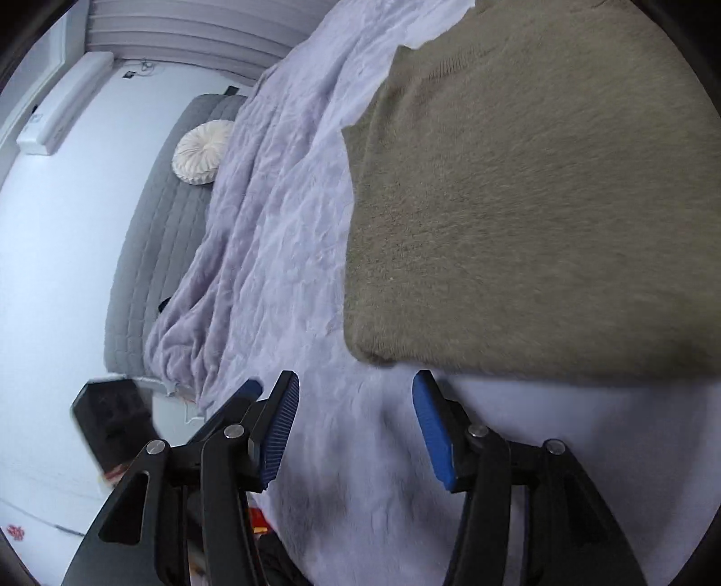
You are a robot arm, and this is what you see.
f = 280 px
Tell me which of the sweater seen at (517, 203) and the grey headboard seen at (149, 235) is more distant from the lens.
The grey headboard

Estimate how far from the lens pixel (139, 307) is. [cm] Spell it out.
Eighty-nine centimetres

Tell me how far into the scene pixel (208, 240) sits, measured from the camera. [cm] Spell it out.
Seventy centimetres

